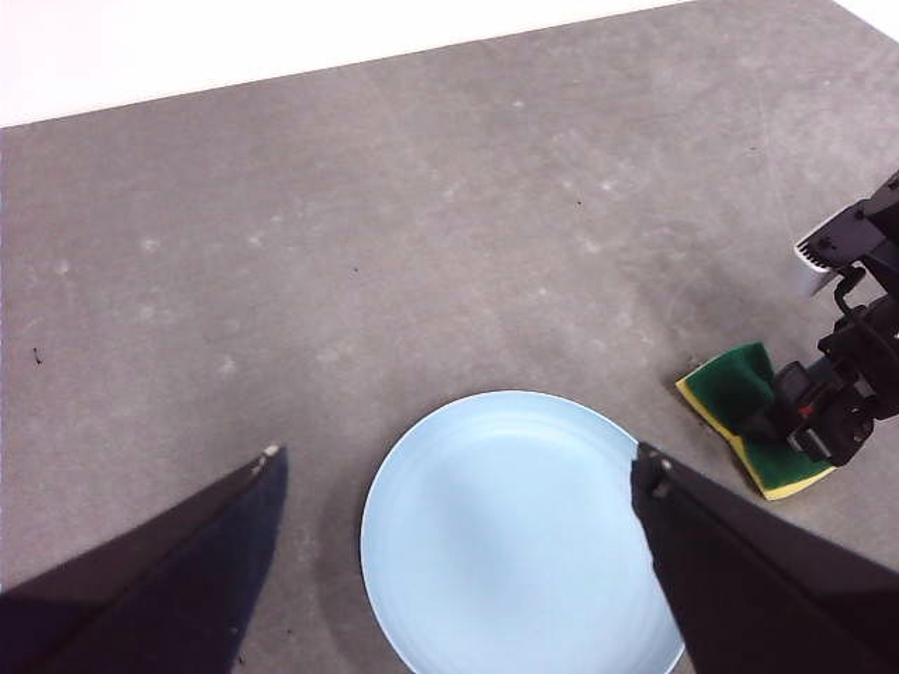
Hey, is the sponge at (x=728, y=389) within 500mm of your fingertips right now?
Yep.

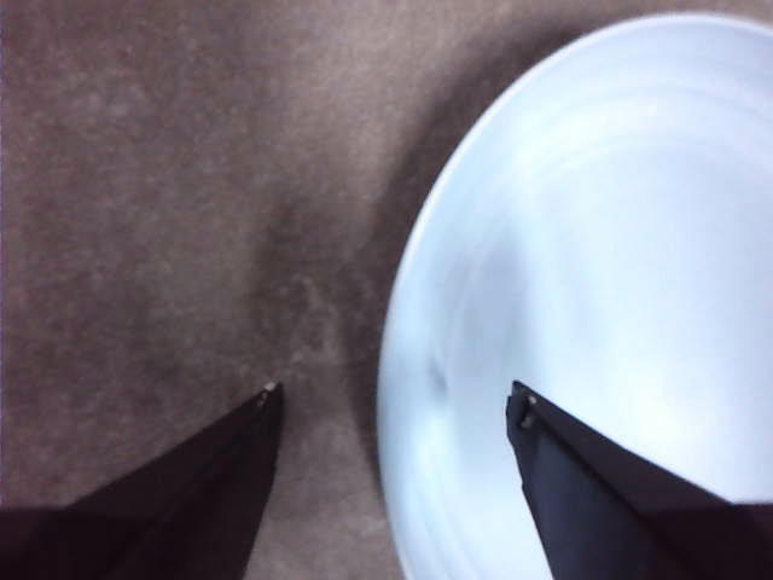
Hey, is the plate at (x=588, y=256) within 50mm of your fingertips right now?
Nope.

